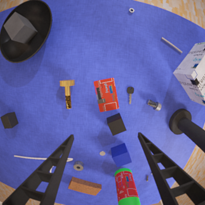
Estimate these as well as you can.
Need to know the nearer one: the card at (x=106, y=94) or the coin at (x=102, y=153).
card
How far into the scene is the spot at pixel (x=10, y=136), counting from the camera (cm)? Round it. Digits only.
35
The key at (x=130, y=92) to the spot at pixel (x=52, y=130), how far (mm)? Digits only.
258
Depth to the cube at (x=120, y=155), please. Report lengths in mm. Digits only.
306
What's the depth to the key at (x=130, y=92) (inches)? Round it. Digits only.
12
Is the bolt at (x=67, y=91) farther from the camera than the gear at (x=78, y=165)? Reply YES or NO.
NO
